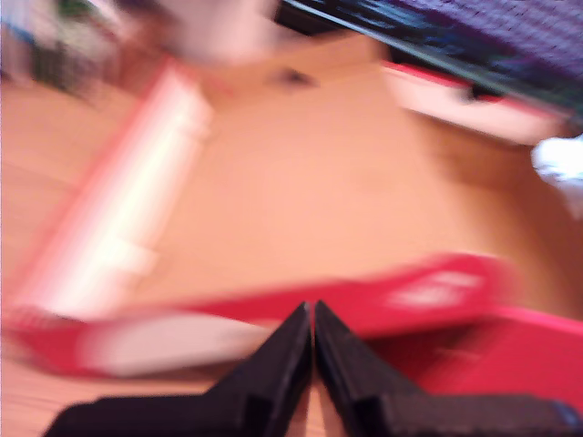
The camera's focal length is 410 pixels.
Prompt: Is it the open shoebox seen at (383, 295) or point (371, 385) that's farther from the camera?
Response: the open shoebox seen at (383, 295)

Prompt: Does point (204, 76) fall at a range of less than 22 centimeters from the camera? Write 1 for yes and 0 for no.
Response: 0

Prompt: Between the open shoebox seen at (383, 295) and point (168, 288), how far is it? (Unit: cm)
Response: 15.4 centimeters

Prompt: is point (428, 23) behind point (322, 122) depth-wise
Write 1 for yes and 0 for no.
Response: 1

